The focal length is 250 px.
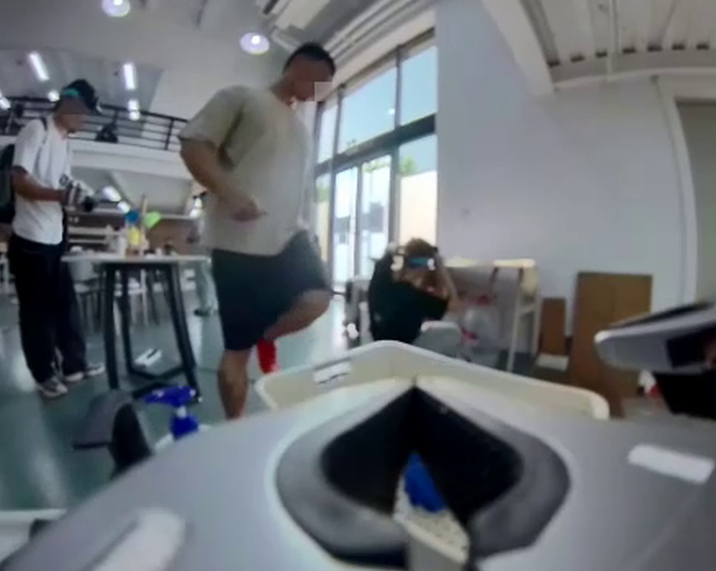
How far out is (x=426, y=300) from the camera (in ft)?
4.292

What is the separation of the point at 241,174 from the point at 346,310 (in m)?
1.930

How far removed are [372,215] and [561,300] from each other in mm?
2822

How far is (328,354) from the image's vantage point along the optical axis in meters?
1.984

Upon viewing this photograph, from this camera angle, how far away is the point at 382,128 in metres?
3.413

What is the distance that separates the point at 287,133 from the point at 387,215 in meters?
2.651

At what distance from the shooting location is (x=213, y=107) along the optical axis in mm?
628

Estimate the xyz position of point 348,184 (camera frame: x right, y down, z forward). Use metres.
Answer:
(-0.213, -1.777, 4.139)

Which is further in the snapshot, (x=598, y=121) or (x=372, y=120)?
(x=372, y=120)

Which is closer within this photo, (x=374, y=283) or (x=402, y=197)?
(x=374, y=283)

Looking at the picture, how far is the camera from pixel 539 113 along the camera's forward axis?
1495 millimetres

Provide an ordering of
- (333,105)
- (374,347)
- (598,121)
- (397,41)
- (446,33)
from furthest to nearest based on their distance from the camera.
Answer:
1. (333,105)
2. (397,41)
3. (446,33)
4. (598,121)
5. (374,347)

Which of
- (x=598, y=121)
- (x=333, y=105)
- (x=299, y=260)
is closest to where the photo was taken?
(x=299, y=260)

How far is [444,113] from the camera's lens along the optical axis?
2249 millimetres

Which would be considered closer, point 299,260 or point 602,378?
point 299,260

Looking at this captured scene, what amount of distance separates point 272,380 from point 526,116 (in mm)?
2644

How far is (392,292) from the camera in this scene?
4.505 feet

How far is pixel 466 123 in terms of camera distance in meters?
2.075

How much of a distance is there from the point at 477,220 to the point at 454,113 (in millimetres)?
1267

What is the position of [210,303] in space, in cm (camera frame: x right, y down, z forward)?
(-192.5, 25.7, 310.6)

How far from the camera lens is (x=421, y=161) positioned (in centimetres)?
296.1

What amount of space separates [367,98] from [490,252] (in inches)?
142.10

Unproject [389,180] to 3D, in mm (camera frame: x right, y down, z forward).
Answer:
(406, -1480, 3256)
